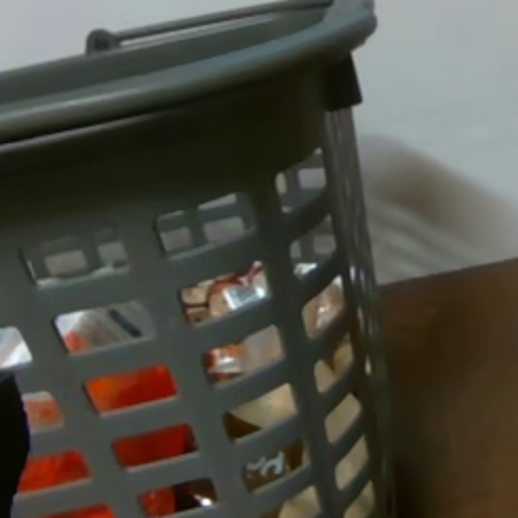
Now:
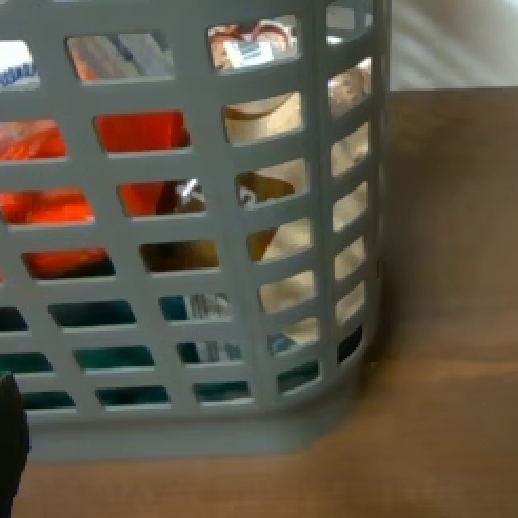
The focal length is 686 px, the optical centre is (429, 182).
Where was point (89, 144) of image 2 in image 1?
[109, 463]
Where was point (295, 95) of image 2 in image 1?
[285, 387]
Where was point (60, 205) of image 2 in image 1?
[86, 516]
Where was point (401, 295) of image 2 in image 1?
[421, 510]
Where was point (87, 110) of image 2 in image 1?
[105, 436]
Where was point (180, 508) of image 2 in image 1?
out of view
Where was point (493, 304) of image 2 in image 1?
[512, 505]
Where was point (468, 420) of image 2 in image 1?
out of view
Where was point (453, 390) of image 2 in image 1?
out of view
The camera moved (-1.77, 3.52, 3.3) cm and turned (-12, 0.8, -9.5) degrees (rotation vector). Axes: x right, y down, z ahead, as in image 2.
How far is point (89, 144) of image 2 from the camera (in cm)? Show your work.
Match in image 1: (109, 463)
Lens distortion: small
Corrected for the turn = (109, 463) rotated by (12, -0.8, 9.5) degrees = (86, 255)
Disparity in y = 255 - 144 = 111 px
Pixels from centre = 255 - 182 = 73 px
Depth = (focal length · move down - pixels from centre · move ahead) / disparity = (686 · 3.52 - 73 · 3.3) / 111 = (2414.72 - 240.9) / 111 = 2173.82 / 111 = 19.6 cm
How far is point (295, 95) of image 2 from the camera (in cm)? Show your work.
Match in image 1: (285, 387)
Lens distortion: small
Corrected for the turn = (285, 387) rotated by (12, -0.8, 9.5) degrees = (261, 213)
Disparity in y = 213 - 95 = 118 px
Pixels from centre = 213 - 182 = 31 px
Depth = (focal length · move down - pixels from centre · move ahead) / disparity = (686 · 3.52 - 31 · 3.3) / 118 = (2414.72 - 102.3) / 118 = 2312.42 / 118 = 19.6 cm
